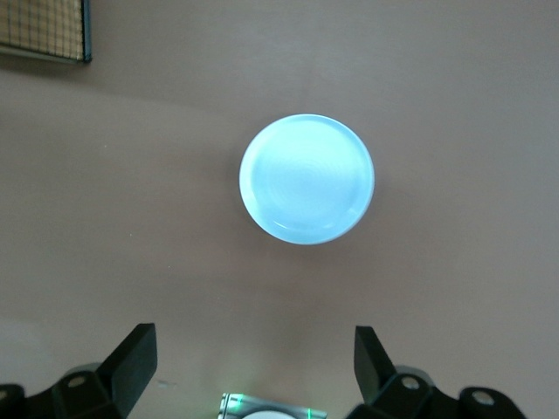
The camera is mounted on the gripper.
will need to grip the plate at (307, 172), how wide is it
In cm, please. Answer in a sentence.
The plate at (307, 172) is roughly 18.8 cm across.
